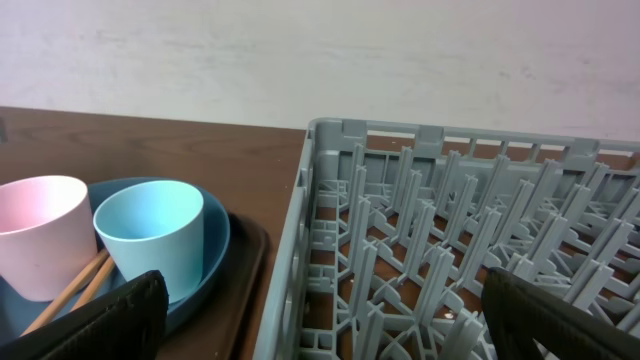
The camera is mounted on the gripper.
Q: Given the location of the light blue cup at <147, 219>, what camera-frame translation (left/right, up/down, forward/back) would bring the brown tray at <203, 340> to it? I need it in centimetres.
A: 6.0 cm left / 8.8 cm up / 3.3 cm forward.
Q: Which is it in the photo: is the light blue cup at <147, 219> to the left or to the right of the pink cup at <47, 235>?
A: Right.
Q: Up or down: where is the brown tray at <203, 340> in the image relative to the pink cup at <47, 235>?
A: Down.
